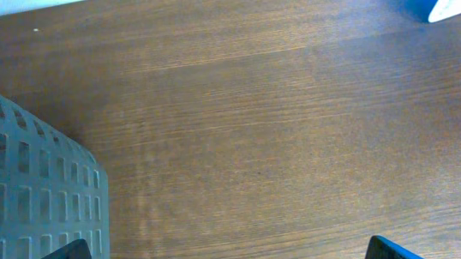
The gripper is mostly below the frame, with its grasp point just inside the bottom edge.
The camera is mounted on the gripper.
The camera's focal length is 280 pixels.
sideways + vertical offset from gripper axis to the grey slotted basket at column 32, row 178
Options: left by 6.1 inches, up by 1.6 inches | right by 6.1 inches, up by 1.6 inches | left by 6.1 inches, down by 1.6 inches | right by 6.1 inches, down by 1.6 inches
left by 6.1 inches, down by 1.6 inches
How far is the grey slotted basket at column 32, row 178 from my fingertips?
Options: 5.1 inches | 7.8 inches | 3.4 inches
7.8 inches
